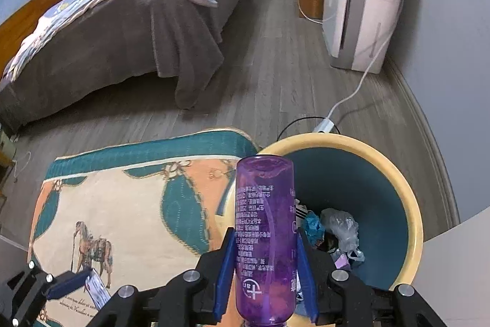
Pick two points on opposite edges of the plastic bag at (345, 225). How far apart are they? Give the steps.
Actual size: about 4.8 cm
Edge pixels: (333, 234), (354, 219)
Size in the image = sqrt((354 - 333)^2 + (234 - 219)^2) = 26 px
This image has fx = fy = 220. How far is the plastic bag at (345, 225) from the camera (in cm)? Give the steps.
Distance from the camera = focal length * actual size / size in the image = 220 * 4.8 / 26 = 40.6 cm
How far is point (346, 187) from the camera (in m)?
0.36
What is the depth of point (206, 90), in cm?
77.7
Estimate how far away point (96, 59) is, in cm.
55.8
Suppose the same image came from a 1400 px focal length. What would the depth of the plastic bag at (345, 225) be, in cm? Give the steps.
Distance from the camera = focal length * actual size / size in the image = 1400 * 4.8 / 26 = 258.5 cm
